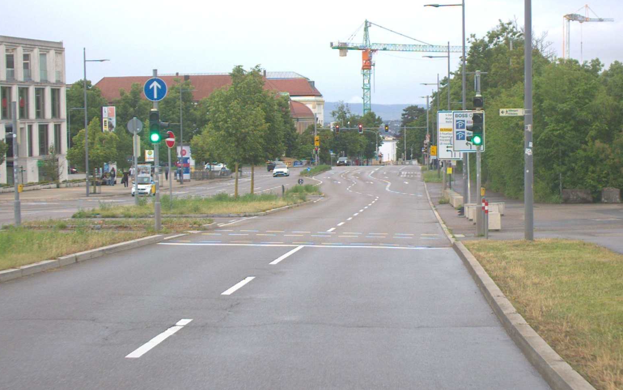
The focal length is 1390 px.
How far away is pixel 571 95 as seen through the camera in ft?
230

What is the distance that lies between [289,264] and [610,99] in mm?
47979

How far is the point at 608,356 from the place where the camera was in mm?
10818

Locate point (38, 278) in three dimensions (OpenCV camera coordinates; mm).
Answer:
(-3740, 1131, 18969)

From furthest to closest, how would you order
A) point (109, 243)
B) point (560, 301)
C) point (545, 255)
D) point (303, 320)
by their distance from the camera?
point (109, 243) → point (545, 255) → point (560, 301) → point (303, 320)

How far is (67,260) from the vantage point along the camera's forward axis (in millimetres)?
21841

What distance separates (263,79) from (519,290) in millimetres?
51939

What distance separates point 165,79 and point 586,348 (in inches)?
983

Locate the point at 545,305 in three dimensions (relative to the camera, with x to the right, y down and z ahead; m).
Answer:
(2.50, 1.17, 14.83)

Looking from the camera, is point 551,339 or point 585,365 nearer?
point 585,365

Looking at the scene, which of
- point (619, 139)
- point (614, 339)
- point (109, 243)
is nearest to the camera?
point (614, 339)

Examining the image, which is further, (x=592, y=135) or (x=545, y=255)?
(x=592, y=135)

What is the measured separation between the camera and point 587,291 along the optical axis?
53.1 feet

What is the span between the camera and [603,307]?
14413 mm

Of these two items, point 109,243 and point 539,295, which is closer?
point 539,295

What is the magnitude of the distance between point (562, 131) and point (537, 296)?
53788mm

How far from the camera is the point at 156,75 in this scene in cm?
3511

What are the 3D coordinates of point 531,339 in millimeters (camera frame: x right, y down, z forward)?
(1919, 1248, 12098)

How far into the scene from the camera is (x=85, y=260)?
22570 millimetres

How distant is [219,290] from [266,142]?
51.2m

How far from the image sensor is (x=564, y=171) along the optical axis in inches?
2703

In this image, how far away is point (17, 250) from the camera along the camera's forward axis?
2192 cm

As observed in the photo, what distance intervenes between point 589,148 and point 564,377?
59575 mm
